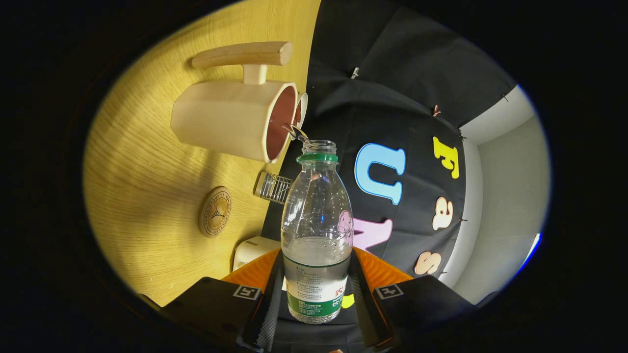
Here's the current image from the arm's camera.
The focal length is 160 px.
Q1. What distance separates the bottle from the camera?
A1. About 10.9 centimeters from the camera.

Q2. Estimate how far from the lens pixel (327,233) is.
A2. It's roughly 10.5 centimeters from the lens.

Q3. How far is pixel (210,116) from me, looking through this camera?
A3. About 9.1 centimeters.

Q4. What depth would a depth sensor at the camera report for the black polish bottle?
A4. I'd need a view that shows the black polish bottle, and this one doesn't.

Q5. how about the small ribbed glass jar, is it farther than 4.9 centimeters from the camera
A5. This photo doesn't show any small ribbed glass jar.

